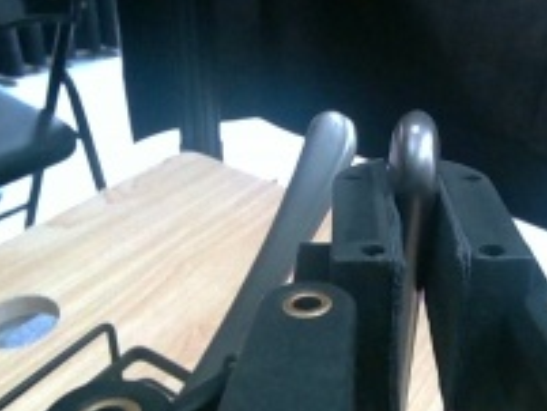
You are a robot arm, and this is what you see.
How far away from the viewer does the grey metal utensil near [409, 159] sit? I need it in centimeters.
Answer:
About 9.5 centimeters.
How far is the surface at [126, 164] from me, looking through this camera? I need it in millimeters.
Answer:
About 1797 millimeters.
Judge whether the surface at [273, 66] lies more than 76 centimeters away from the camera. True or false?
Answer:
True.
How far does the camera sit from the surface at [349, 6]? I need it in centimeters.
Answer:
About 130.9 centimeters.
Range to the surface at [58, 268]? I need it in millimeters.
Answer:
About 464 millimeters.
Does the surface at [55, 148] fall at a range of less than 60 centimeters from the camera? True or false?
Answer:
False.
